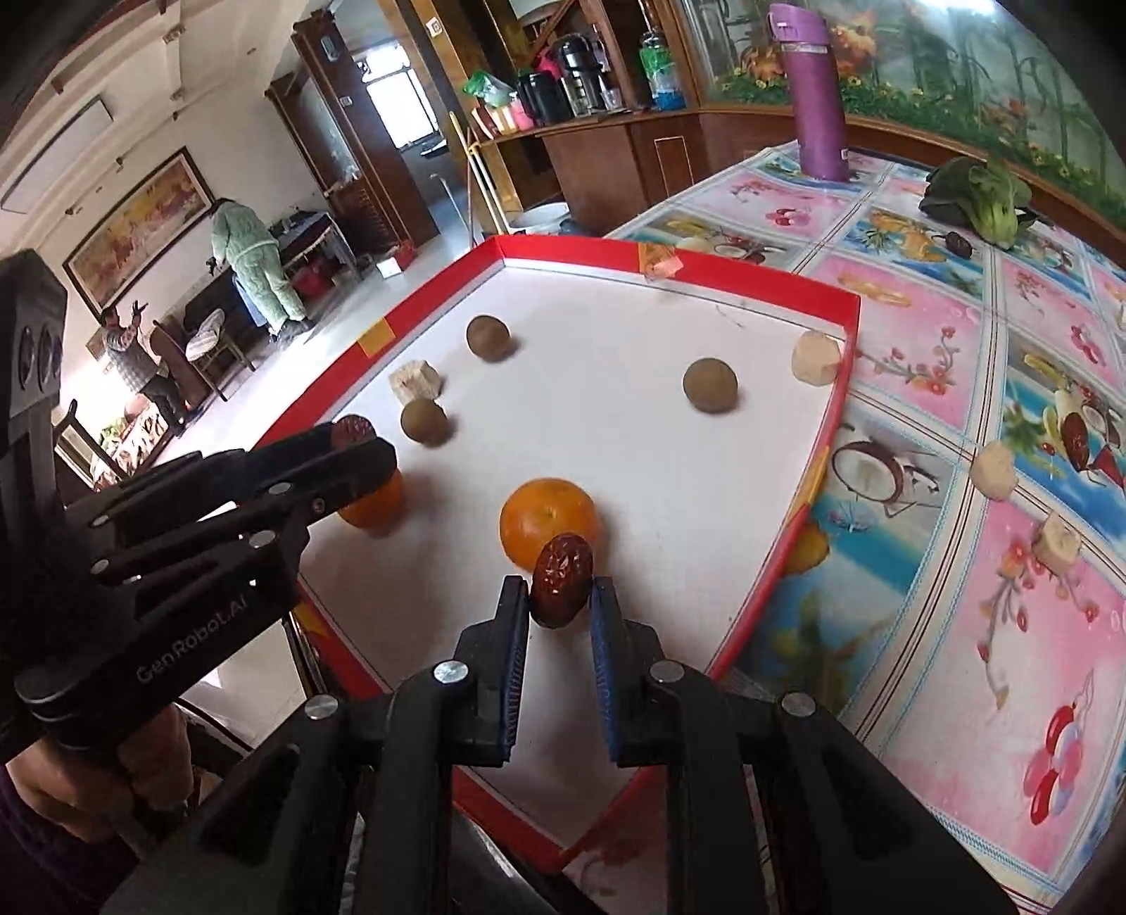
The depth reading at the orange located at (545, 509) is 13.6 centimetres.
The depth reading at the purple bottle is 31.6 centimetres.
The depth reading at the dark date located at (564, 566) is 11.7 centimetres.
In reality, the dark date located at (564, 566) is 1.7 centimetres wide.
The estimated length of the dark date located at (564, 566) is 2.7 centimetres.
